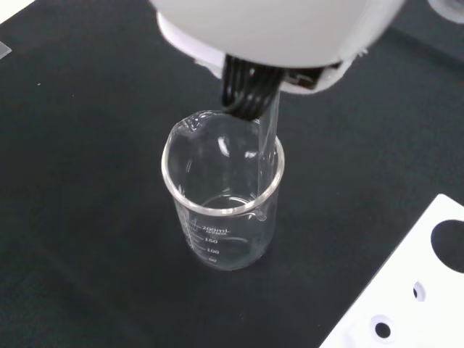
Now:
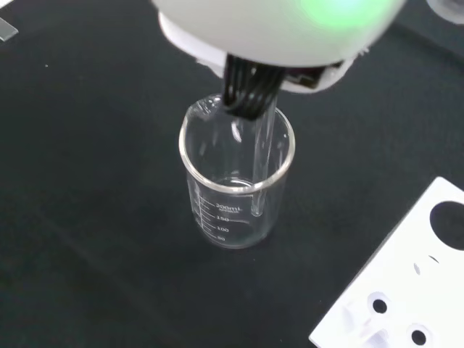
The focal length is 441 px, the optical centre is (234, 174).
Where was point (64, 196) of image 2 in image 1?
[52, 218]
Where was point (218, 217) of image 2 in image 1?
[207, 239]
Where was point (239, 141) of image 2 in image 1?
[228, 156]
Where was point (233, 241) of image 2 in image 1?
[225, 262]
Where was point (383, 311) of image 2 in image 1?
[387, 335]
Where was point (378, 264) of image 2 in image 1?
[376, 288]
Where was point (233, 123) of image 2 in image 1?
[220, 139]
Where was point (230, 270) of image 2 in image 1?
[223, 293]
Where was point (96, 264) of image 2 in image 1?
[84, 289]
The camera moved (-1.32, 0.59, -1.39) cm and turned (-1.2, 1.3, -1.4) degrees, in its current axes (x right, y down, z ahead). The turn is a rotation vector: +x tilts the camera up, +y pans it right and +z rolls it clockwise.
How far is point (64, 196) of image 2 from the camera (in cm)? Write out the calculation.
Same point in image 1: (52, 218)
Lens distortion: small
Without the rotation = (52, 218) rotated by (1.2, -1.3, 1.4) degrees = (40, 204)
Disparity in x = 40 - 64 = -24 px
Pixels from centre = 40 - 234 = -194 px
Depth = (focal length * move right - pixels from centre * move ahead) / disparity = (441 * (-1.32) - (-194) * (-1.39)) / (-24) = (-582.12 - 269.66) / (-24) = -851.78 / (-24) = 35.5 cm
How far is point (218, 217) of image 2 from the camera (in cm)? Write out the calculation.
Same point in image 1: (207, 239)
Lens distortion: small
Without the rotation = (207, 239) rotated by (1.2, -1.3, 1.4) degrees = (196, 229)
Disparity in x = 196 - 218 = -22 px
Pixels from centre = 196 - 234 = -38 px
Depth = (focal length * move right - pixels from centre * move ahead) / disparity = (441 * (-1.32) - (-38) * (-1.39)) / (-22) = (-582.12 - 52.82) / (-22) = -634.94 / (-22) = 28.9 cm
